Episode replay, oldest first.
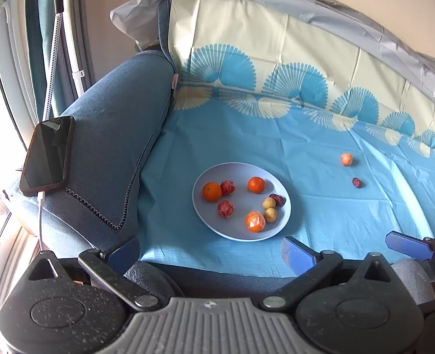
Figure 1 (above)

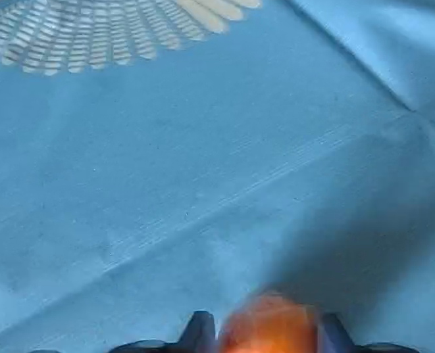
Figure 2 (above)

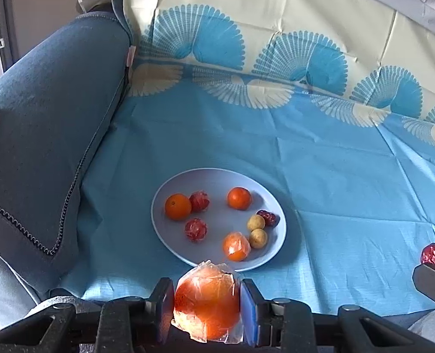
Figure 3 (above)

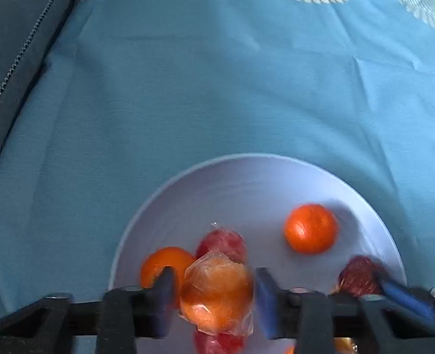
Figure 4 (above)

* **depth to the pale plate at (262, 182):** 23.3 cm
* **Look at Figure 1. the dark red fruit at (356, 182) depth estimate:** 50.2 cm
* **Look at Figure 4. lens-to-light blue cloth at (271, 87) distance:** 30.4 cm
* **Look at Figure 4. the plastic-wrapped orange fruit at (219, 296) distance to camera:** 13.2 cm
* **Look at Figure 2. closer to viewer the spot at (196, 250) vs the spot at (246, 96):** the spot at (196, 250)
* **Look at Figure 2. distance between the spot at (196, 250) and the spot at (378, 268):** 7.4 cm
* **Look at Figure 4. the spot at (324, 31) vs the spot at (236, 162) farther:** the spot at (324, 31)
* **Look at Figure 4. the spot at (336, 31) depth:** 36.3 cm
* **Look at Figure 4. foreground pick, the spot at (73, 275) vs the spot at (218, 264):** the spot at (218, 264)
